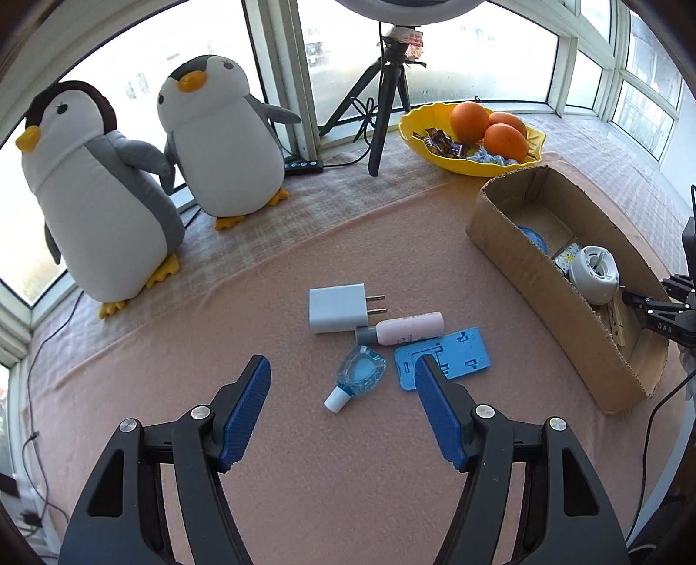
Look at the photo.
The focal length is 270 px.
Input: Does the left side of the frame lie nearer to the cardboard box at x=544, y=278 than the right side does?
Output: no
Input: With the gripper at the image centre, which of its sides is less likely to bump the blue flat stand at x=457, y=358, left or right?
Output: left
